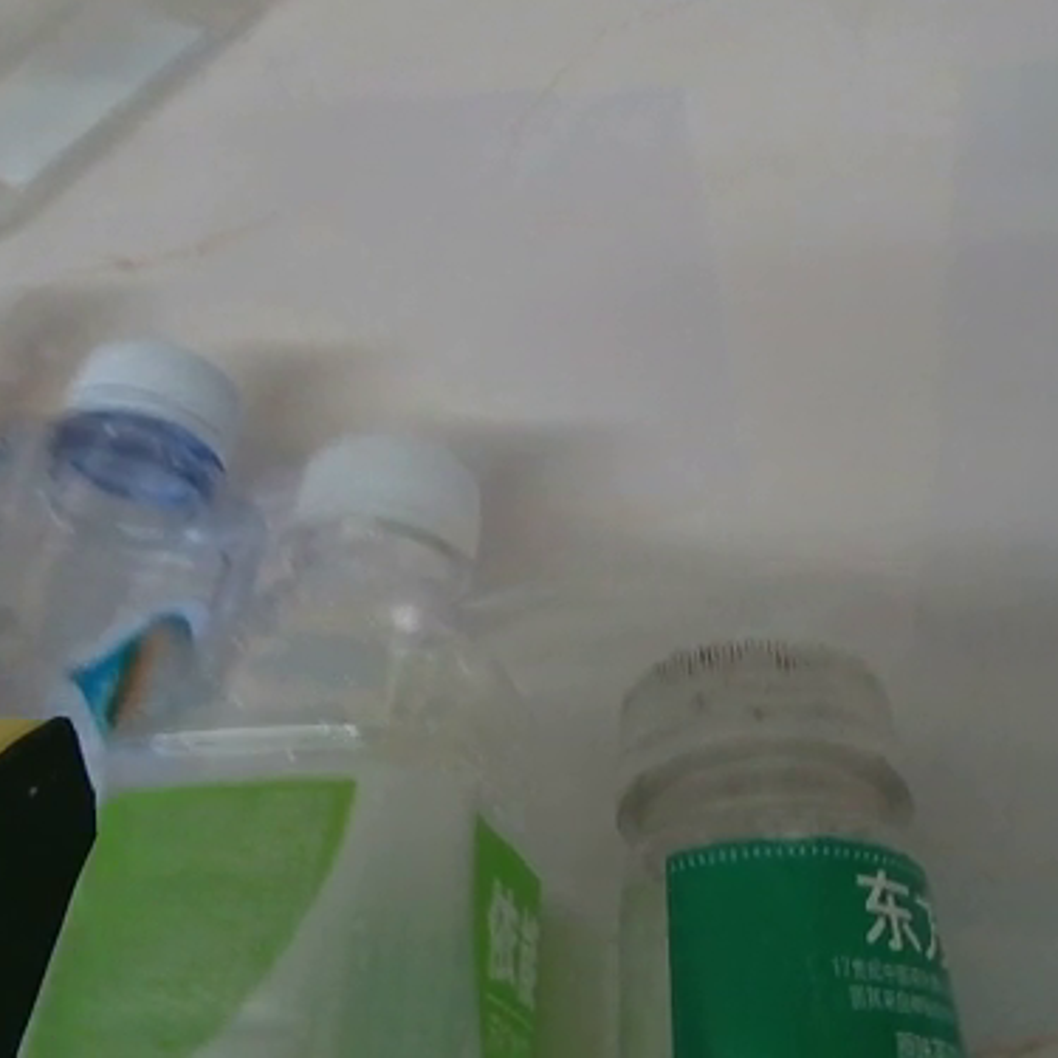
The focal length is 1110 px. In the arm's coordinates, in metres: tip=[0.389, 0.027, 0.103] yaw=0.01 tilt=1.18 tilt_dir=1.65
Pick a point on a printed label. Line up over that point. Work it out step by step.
Printed label: pixel (805, 943)
Going straight down, the gripper lands at: (690, 926)
Offset right in the picture ≈ 0.013 m
Offset up in the picture ≈ -0.002 m
Picture right, in the arm's axes = (cos(yaw), sin(yaw)) = (cos(0.01), sin(0.01)) = (1.000, 0.010)
Picture up, in the arm's axes = (-sin(yaw), cos(yaw)) = (-0.010, 1.000)
Move = offset right × picture right + offset up × picture up = 0.013 × (1.000, 0.010) + (-0.002) × (-0.010, 1.000) = (0.013, -0.002) m
Goal = tip + move = (0.389, 0.027) + (0.013, -0.002) = (0.402, 0.025) m
Distance to move = √(0.013² + (-0.002)²) = 0.013 m
Lined up to begin with (within 0.02 m)? 0.013 < 0.02, so yes
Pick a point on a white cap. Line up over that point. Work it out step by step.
White cap: pixel (385, 478)
Going straight down, the gripper lands at: (690, 926)
Offset right in the picture ≈ -0.050 m
Offset up in the picture ≈ 0.074 m
Picture right, in the arm's axes = (cos(yaw), sin(yaw)) = (cos(0.01), sin(0.01)) = (1.000, 0.010)
Picture up, in the arm's axes = (-sin(yaw), cos(yaw)) = (-0.010, 1.000)
Move = offset right × picture right + offset up × picture up = -0.050 × (1.000, 0.010) + 0.074 × (-0.010, 1.000) = (-0.051, 0.073) m
Goal = tip + move = (0.389, 0.027) + (-0.051, 0.073) = (0.338, 0.100) m
Distance to move = √((-0.051)² + 0.073²) = 0.089 m
Lined up to begin with (within 0.02 m)? 0.089 ≥ 0.02, so no
